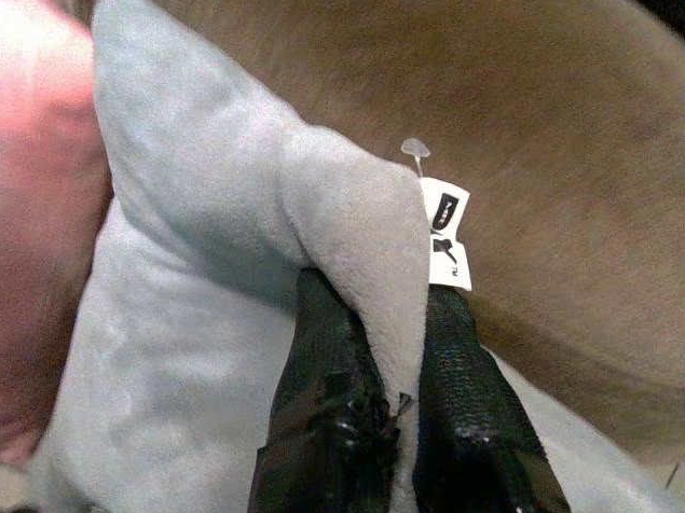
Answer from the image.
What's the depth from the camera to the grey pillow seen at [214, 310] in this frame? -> approximately 13.5cm
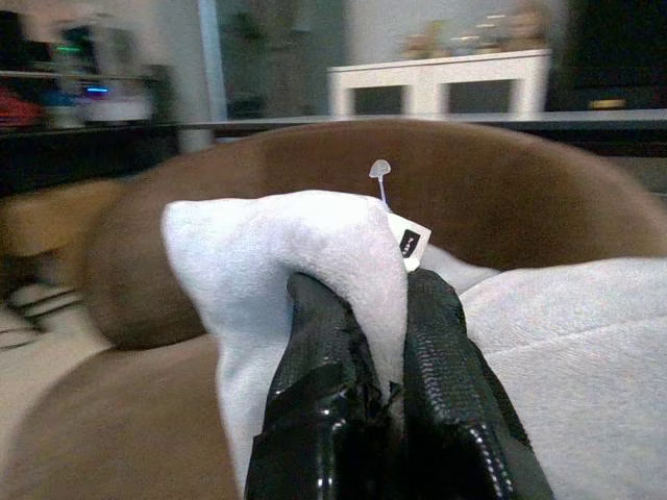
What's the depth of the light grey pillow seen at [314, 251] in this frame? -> approximately 8.1cm
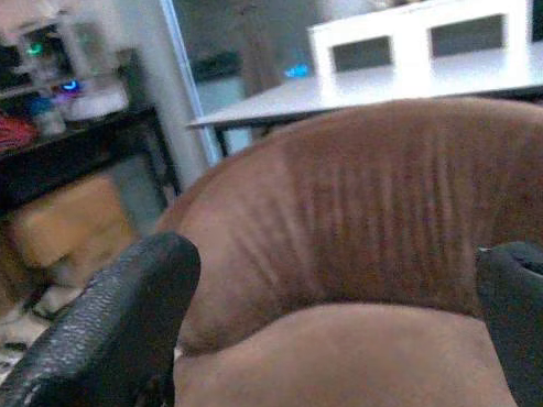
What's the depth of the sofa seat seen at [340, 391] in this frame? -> approximately 66.1cm
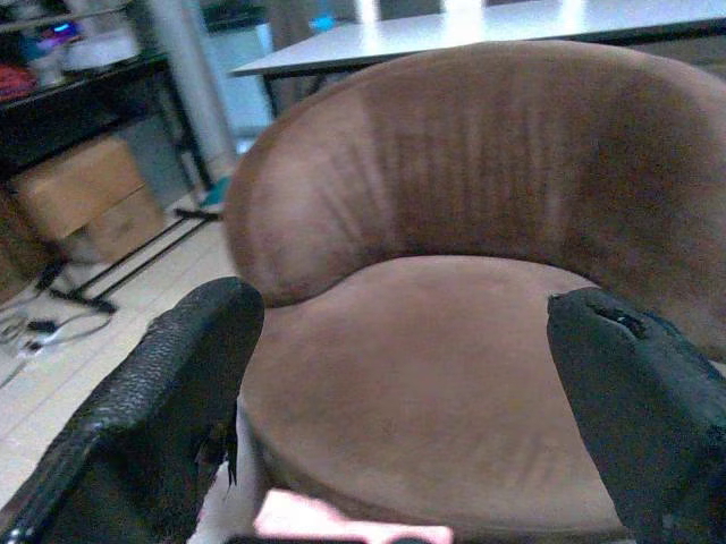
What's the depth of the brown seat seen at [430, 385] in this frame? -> approximately 63.9cm
